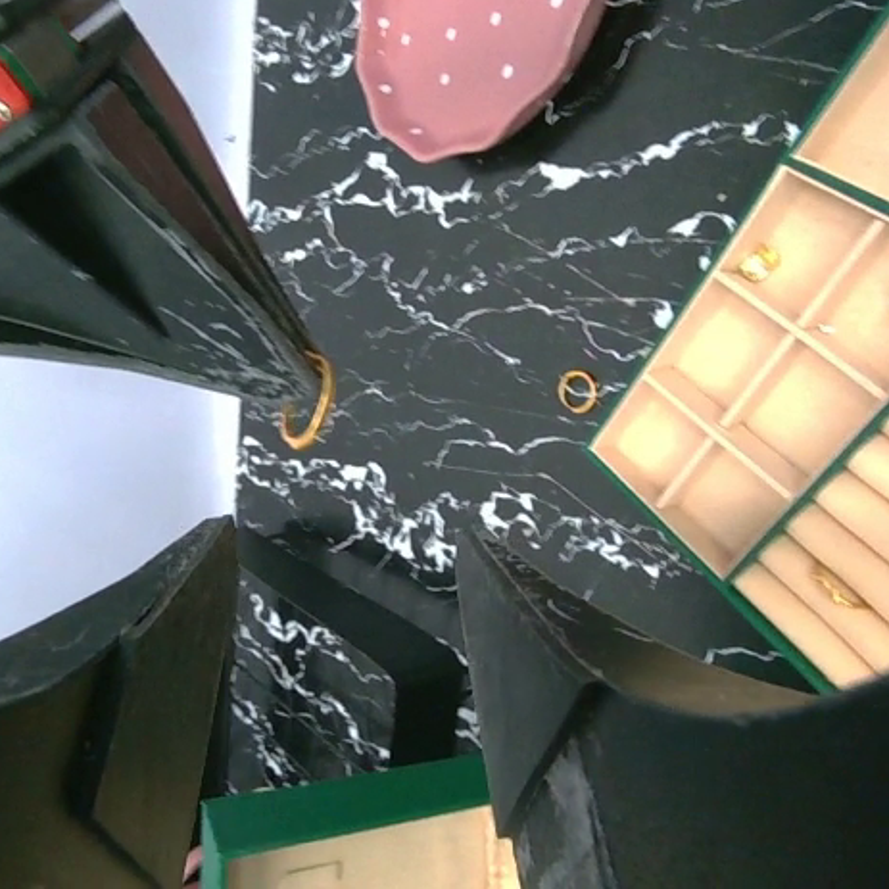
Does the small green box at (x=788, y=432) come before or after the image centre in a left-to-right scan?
after

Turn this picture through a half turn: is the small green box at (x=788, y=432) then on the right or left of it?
left

